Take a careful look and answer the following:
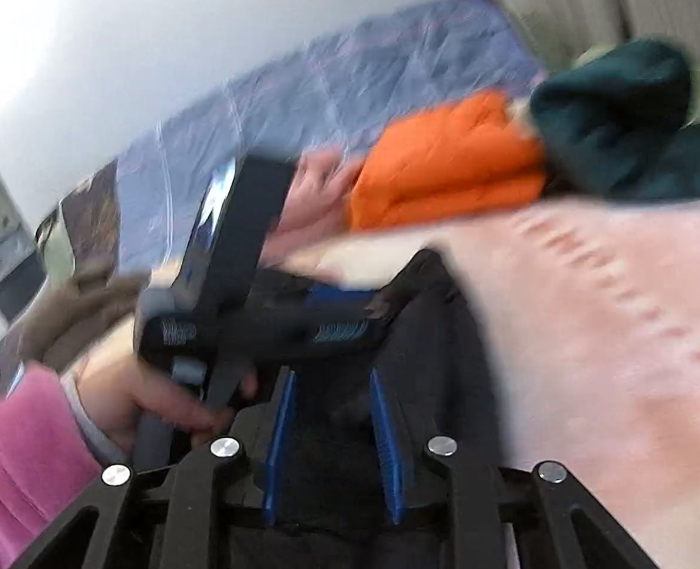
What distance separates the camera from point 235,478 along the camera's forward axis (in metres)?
0.071

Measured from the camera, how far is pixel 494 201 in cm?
36.3

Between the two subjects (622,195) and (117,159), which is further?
(117,159)

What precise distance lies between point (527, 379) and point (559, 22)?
5.047ft

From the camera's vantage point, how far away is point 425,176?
0.376 m

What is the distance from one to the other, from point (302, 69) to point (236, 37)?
0.351 metres

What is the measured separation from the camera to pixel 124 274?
2.211 feet

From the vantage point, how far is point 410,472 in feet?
0.241

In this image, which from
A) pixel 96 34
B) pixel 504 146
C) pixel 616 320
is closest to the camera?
pixel 616 320

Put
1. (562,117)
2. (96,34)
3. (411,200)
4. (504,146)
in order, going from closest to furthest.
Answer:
(562,117)
(504,146)
(411,200)
(96,34)

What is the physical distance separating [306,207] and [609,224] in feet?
1.166

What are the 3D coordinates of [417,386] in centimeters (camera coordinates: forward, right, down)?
(17.7, 3.4, 5.1)

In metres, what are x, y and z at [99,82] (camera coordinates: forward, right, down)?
(1.135, -1.082, -0.891)

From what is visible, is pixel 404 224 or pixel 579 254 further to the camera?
pixel 404 224

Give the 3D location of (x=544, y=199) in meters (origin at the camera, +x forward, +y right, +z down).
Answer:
(0.341, 0.206, -0.089)

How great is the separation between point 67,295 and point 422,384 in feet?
2.092

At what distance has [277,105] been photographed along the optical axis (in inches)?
42.71

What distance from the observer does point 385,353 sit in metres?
0.194

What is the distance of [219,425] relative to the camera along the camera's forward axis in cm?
19.5

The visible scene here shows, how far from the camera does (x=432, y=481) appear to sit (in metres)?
0.072

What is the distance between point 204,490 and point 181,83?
5.027ft

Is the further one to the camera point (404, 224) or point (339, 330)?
point (404, 224)

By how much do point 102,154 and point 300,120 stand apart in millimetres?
981
